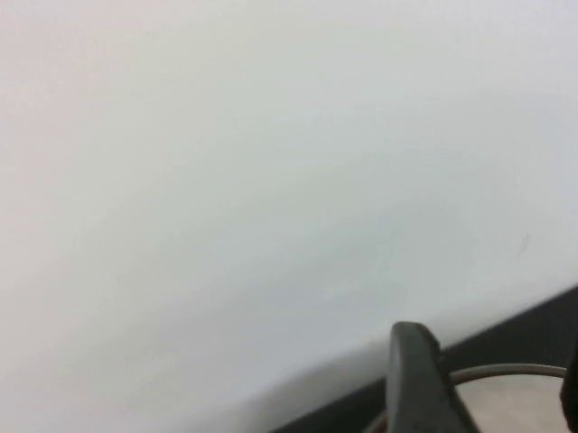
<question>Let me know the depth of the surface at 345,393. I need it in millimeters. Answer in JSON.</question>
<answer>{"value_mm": 508}</answer>
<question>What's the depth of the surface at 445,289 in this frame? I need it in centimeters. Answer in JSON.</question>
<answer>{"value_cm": 47}</answer>
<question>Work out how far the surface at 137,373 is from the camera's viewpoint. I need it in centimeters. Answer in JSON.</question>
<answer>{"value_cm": 40}</answer>
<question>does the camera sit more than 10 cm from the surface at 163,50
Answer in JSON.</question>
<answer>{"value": true}</answer>
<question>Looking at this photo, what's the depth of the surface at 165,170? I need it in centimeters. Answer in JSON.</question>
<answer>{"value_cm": 30}</answer>
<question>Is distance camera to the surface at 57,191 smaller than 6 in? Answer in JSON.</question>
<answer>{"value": false}</answer>
